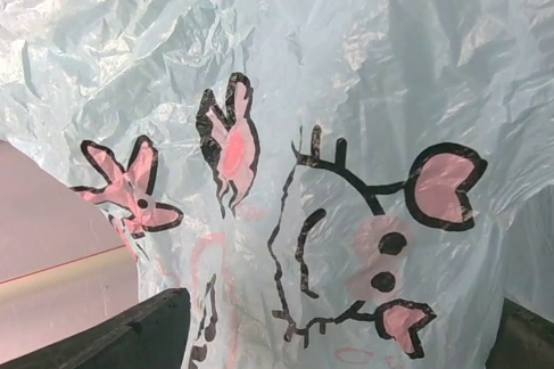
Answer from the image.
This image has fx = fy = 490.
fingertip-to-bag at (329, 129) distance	6 cm.
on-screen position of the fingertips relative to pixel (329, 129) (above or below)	Below.
